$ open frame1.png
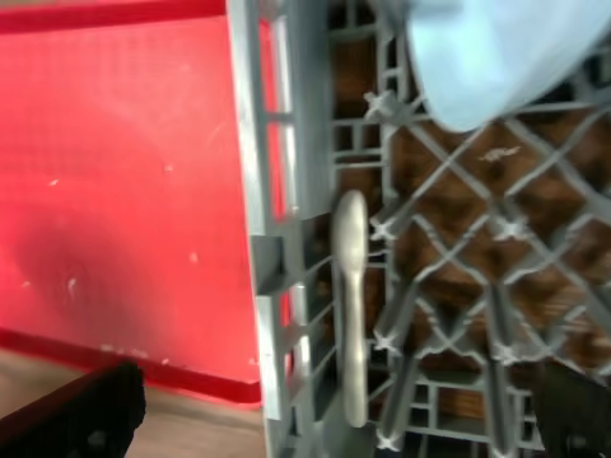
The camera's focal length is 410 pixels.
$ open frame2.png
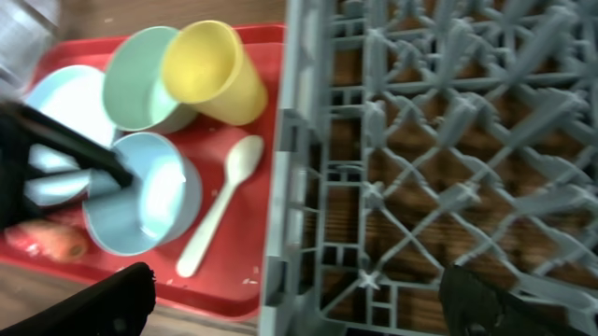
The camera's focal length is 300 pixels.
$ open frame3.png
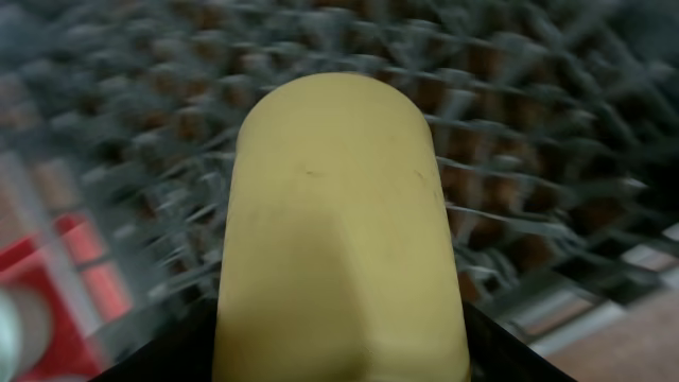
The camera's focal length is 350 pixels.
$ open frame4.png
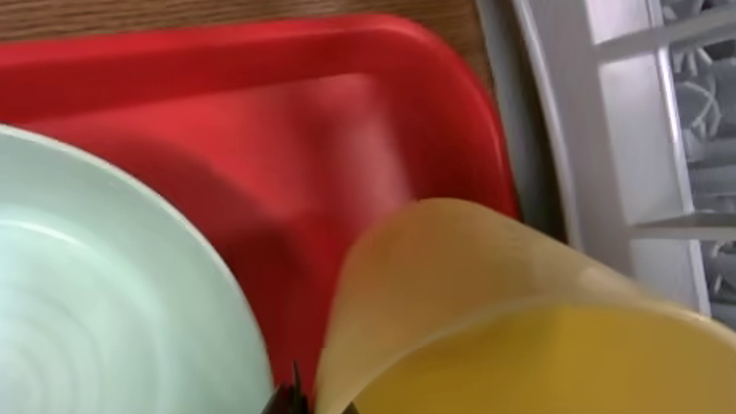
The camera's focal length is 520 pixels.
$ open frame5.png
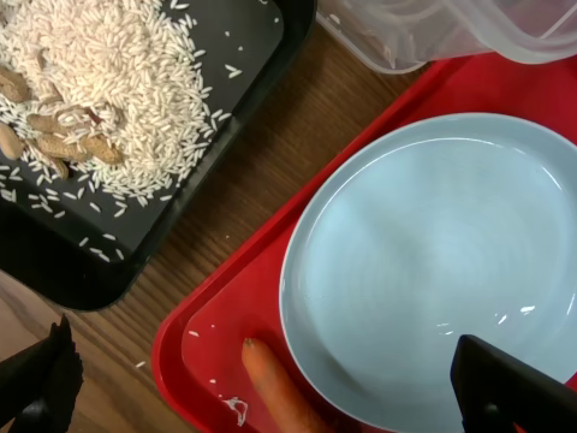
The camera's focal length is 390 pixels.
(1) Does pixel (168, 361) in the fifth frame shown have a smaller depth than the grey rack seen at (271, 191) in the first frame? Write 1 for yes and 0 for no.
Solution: 0
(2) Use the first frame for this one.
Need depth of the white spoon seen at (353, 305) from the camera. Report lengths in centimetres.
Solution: about 26.2 centimeters
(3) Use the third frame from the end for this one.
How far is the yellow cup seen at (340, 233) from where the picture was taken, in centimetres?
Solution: about 7.4 centimeters
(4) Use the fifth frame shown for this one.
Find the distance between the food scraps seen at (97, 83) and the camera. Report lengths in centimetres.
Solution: about 18.1 centimeters
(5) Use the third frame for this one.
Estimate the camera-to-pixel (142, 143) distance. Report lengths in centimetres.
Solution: about 34.8 centimeters
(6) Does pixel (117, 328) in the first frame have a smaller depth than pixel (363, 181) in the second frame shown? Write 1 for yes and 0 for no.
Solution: 0
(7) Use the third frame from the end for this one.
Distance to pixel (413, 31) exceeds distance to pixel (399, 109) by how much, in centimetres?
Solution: about 20.8 centimeters
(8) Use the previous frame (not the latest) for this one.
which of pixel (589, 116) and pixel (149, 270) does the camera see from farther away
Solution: pixel (589, 116)
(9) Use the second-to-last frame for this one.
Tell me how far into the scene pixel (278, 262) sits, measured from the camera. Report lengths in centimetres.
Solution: about 15.7 centimeters
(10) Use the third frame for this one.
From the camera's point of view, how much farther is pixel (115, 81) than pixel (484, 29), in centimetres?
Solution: about 5.3 centimeters
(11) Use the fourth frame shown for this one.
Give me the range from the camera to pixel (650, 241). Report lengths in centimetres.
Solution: about 15.6 centimeters
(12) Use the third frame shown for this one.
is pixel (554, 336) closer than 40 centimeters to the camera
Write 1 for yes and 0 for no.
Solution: 1
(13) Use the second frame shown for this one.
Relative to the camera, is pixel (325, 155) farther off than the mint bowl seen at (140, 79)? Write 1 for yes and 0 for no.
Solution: 0
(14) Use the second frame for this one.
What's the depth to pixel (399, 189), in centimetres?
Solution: about 26.1 centimeters
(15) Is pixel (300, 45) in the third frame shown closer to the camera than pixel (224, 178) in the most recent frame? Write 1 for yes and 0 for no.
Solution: 0
